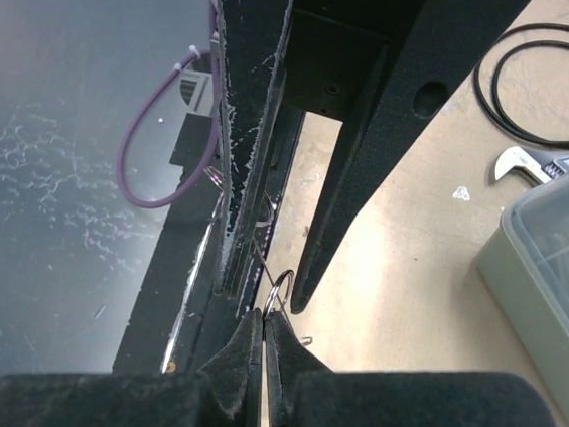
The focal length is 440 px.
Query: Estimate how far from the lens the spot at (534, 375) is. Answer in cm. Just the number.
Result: 38.9
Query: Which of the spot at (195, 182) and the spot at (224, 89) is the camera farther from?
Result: spot at (195, 182)
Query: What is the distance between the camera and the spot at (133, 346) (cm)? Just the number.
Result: 40.6
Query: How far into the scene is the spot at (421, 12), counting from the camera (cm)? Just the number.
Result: 9.8
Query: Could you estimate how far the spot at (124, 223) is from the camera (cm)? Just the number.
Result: 45.4
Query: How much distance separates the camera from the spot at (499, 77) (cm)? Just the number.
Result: 51.0
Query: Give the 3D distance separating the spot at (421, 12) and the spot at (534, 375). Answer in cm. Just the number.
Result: 39.6
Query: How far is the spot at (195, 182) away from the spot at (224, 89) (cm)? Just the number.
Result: 34.8
